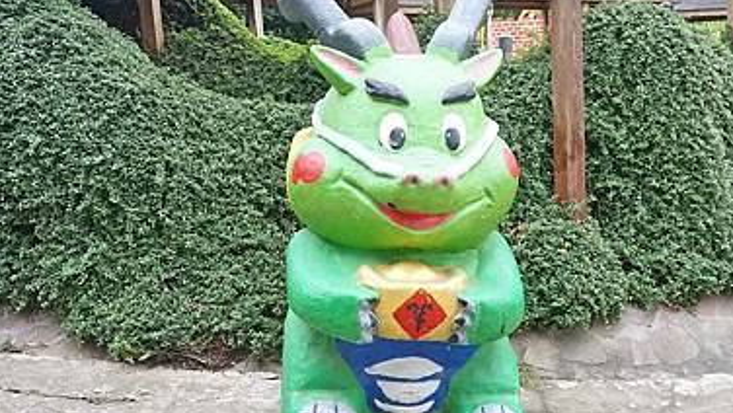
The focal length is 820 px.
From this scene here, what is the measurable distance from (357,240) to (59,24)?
2.95m

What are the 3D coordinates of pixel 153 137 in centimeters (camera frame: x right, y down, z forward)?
(-121, -39, 468)

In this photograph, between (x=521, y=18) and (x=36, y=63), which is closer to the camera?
(x=36, y=63)

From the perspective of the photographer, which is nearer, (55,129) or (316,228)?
(316,228)

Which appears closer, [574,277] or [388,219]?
[388,219]

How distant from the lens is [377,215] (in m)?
2.83

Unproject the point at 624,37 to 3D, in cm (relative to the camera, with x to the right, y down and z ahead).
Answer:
(158, -103, 491)

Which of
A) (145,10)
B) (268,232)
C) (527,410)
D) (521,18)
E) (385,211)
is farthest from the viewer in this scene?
(521,18)

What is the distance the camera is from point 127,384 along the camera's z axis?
4.10 meters

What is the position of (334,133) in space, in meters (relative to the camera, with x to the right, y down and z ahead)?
(-0.12, -0.27, 2.98)

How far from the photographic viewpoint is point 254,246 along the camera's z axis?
4645 mm

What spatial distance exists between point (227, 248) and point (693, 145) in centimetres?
280

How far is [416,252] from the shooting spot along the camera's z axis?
9.76 feet

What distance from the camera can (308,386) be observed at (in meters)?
3.13

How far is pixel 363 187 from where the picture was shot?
2830mm

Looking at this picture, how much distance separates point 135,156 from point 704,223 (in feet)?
10.9

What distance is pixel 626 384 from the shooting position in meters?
4.27

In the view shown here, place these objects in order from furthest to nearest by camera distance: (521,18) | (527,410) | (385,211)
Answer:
(521,18) → (527,410) → (385,211)

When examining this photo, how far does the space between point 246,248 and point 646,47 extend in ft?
8.74

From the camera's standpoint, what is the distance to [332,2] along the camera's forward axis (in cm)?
335

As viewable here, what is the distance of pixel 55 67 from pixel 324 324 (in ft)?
9.01

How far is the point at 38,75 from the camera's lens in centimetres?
467

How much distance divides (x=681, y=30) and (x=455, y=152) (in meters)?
2.79
